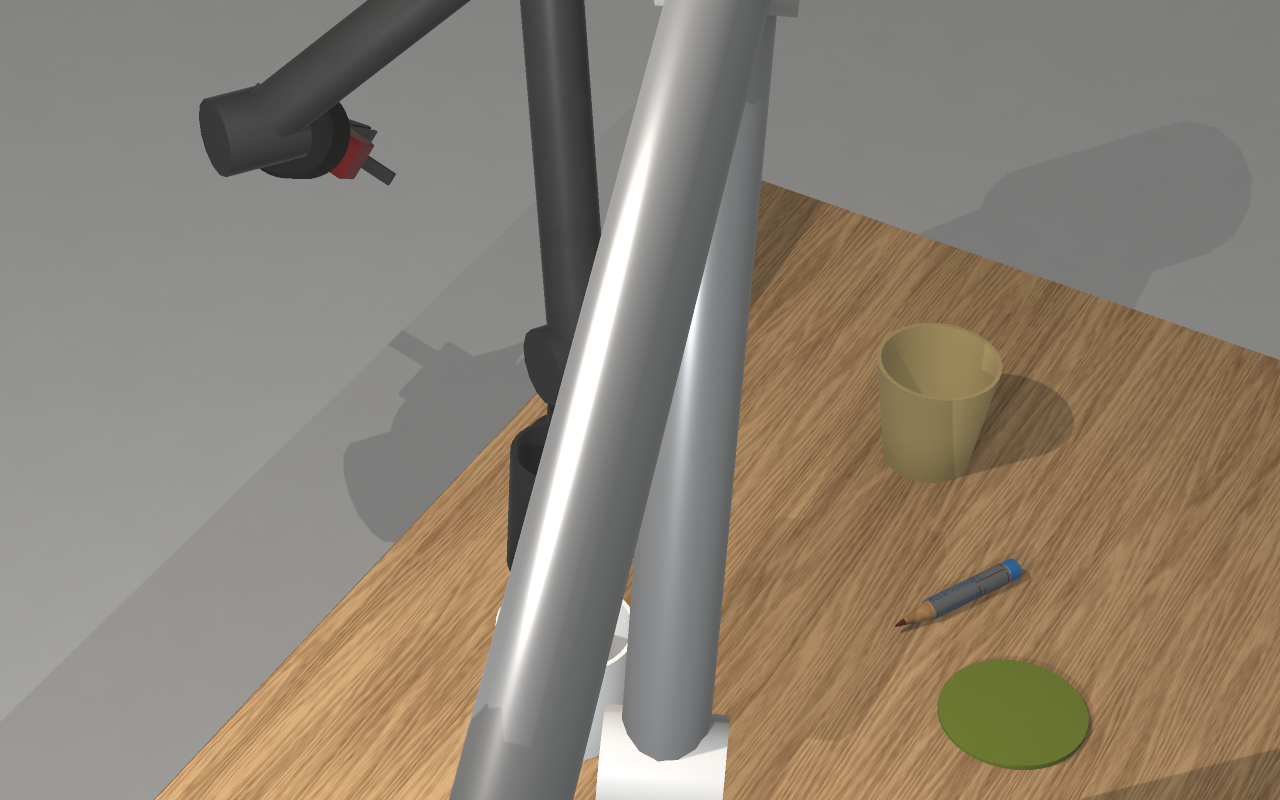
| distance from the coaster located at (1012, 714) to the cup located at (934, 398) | 0.24 metres. |
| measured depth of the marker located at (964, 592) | 2.07 metres. |
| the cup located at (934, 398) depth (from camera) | 2.12 metres. |
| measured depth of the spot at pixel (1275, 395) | 2.28 metres. |
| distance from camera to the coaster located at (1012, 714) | 2.00 metres. |
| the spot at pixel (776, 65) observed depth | 3.79 metres. |
